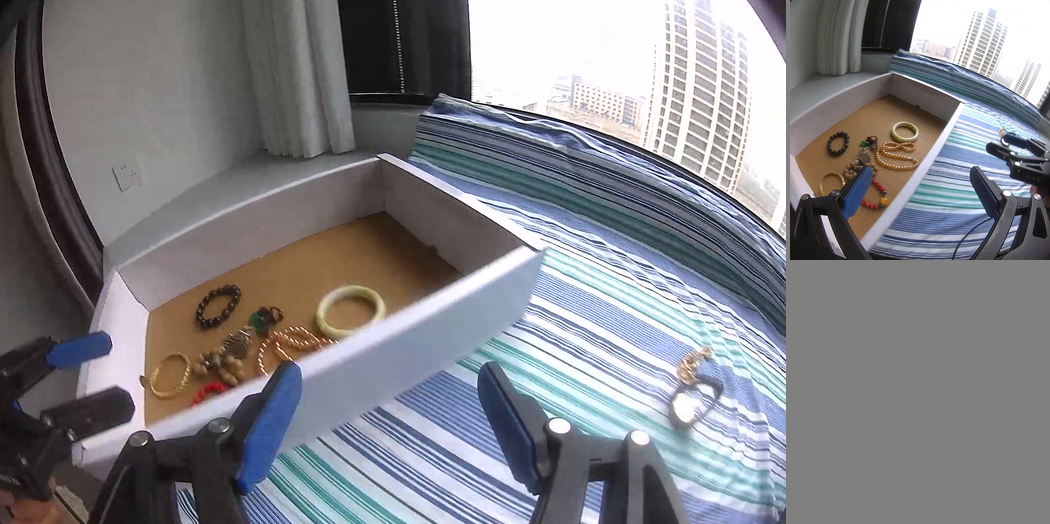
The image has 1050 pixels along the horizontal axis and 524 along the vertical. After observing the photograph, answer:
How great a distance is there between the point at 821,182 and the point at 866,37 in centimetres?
94.9

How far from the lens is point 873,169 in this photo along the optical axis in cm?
25.2

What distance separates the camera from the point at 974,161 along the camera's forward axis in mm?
345

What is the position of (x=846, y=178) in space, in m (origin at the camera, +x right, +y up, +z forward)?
(-0.163, -0.107, 0.224)

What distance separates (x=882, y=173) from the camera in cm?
26.0

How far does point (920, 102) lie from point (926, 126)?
110 mm

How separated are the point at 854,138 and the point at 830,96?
14.2cm

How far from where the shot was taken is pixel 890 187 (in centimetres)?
24.0

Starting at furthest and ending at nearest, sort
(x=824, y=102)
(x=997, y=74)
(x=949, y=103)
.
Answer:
(x=997, y=74) → (x=949, y=103) → (x=824, y=102)

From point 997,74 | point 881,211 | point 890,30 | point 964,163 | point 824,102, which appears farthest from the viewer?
point 997,74

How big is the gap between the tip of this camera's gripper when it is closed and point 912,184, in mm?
52

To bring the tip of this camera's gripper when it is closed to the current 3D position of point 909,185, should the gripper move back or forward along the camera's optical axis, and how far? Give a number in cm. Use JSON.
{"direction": "forward", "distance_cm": 3.0}

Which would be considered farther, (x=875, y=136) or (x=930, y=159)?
(x=875, y=136)

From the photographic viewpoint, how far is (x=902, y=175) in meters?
0.268

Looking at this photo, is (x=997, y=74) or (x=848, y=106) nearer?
(x=848, y=106)

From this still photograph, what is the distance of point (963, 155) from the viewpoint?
0.354 m

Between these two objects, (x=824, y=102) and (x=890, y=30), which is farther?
(x=890, y=30)

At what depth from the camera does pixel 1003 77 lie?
0.723m

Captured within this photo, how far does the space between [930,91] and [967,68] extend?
52.6 centimetres

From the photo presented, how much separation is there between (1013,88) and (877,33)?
1127mm

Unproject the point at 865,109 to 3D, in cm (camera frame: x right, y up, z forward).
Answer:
(-19.3, 7.1, 40.4)

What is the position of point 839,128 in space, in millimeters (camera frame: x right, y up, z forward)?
(-247, 6, 321)

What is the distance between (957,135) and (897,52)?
61.6cm

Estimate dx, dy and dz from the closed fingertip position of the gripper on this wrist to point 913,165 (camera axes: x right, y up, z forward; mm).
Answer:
(-16, -49, 163)

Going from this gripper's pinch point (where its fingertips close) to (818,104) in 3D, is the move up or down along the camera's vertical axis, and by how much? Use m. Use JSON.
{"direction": "up", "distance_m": 0.105}

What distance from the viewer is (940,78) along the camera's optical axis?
2.186 ft

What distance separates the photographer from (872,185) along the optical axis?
0.766 ft
